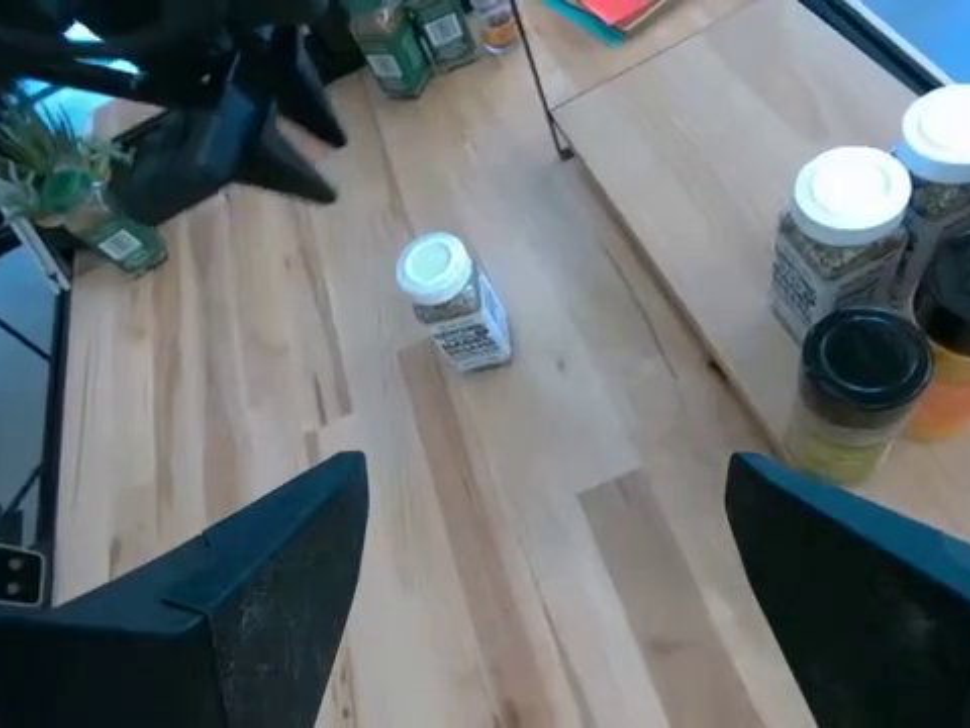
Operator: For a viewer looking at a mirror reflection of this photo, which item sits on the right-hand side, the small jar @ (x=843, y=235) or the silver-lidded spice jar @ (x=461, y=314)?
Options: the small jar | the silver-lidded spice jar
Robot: the silver-lidded spice jar
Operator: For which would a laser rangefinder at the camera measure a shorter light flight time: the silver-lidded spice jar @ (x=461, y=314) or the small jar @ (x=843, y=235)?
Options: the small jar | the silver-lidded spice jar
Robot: the small jar
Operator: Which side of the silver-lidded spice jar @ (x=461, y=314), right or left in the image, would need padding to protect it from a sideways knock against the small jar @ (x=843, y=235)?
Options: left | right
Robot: right
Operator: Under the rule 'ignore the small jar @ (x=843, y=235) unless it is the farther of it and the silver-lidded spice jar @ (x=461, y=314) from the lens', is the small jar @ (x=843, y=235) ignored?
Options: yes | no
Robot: yes
